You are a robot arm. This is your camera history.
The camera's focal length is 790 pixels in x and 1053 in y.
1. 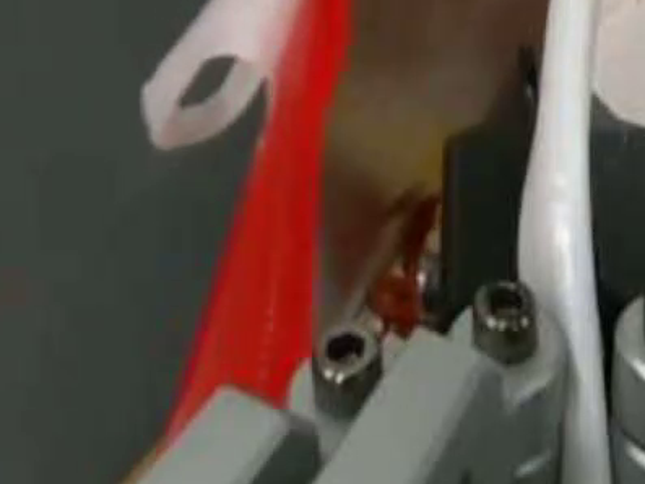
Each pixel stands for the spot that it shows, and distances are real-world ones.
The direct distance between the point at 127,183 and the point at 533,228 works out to 13.8 inches.
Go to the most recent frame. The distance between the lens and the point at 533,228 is 4.1 inches.
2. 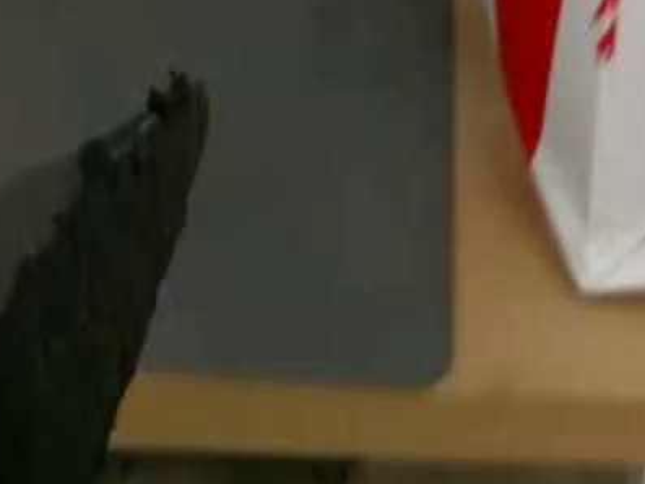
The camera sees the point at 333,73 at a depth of 16.9 inches.
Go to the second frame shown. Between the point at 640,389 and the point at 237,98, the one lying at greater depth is the point at 237,98.
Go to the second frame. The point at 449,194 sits 13.6 inches from the camera.
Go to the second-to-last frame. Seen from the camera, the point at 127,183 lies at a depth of 16.9 inches.
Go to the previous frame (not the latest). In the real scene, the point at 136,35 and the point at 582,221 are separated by 15.2 inches, point to point.
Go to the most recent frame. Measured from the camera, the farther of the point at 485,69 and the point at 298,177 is the point at 485,69.
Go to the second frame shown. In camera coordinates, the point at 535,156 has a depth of 11.9 inches.
